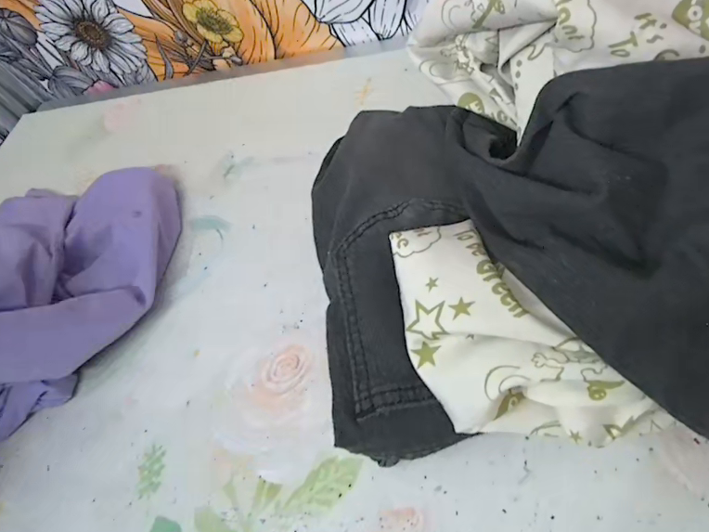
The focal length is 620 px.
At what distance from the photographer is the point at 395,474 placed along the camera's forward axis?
0.39 metres

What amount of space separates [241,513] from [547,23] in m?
0.34

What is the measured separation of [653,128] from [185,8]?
0.59 meters

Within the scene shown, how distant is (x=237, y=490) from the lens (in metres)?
0.44

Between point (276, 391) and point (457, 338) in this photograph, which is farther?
point (276, 391)

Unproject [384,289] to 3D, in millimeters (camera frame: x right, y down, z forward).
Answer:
(20, 12, 359)

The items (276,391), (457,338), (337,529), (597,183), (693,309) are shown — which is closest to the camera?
(693,309)

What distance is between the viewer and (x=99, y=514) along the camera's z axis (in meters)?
0.49

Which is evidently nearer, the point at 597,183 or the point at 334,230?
the point at 597,183

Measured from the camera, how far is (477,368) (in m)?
0.30

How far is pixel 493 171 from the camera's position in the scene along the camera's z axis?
335mm

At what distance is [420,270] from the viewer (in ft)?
1.05

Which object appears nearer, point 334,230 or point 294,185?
point 334,230

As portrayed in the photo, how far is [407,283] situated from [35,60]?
743 mm

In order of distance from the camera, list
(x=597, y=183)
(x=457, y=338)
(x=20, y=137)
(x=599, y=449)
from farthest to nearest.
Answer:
(x=20, y=137) → (x=599, y=449) → (x=457, y=338) → (x=597, y=183)

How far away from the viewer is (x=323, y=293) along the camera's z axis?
19.53 inches

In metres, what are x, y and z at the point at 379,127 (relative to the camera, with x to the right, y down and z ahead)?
(0.021, -0.094, 0.457)

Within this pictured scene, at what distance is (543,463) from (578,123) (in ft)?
0.59

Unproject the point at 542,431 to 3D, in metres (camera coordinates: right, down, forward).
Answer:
(0.098, 0.080, 0.314)

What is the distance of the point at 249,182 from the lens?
61.3 cm

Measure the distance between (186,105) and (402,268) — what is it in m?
0.49

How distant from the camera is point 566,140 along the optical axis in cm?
30.2

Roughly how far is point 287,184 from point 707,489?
1.363ft
